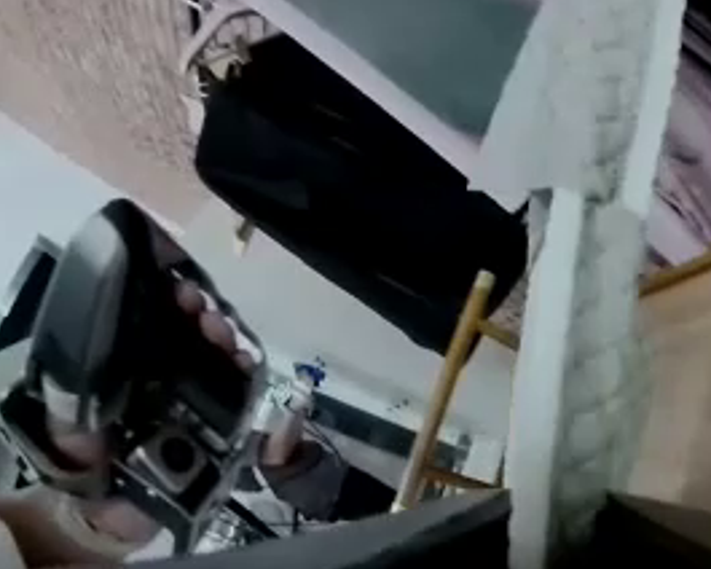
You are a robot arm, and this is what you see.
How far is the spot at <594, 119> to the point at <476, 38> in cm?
24.4
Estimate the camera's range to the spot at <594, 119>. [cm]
7.9
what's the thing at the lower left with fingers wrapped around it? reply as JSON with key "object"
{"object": "dark grey and black handheld device"}
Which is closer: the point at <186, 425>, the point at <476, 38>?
point at <186, 425>
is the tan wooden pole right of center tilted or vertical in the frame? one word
tilted
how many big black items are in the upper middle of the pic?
just one
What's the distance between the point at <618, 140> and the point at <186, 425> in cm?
23.2
